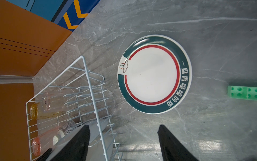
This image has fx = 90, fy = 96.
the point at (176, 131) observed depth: 8.4 inches
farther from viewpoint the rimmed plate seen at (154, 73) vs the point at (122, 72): The point at (122, 72)
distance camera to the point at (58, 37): 19.2 inches
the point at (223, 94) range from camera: 6.8 inches
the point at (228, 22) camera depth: 6.8 inches
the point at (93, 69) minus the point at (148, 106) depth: 5.2 inches
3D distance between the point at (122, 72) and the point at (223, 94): 8.9 inches
